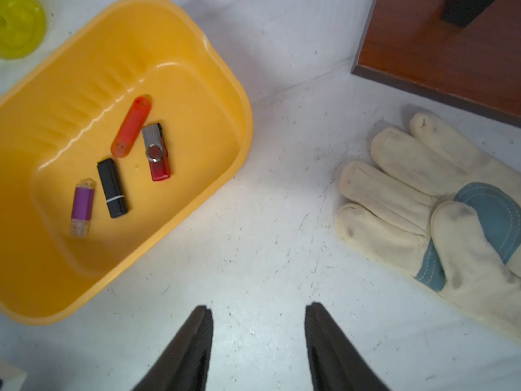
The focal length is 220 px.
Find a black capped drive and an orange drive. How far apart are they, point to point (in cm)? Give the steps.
Black capped drive: at (112, 187), depth ~ 22.2 cm
Orange drive: at (131, 127), depth ~ 22.6 cm
Offset in the image plane ~ 6.0 cm
Depth offset = 22.6 - 22.2 = 0.4 cm
Total distance = sqrt(offset in the image plane**2 + depth offset**2) = sqrt(6.0**2 + 0.4**2) = 6.0 cm
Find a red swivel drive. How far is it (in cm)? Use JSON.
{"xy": [156, 152], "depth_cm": 21.9}
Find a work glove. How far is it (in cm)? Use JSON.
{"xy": [438, 203], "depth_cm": 20.7}
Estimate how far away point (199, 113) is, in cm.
23.1
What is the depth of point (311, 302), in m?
0.218
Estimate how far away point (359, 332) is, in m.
0.214
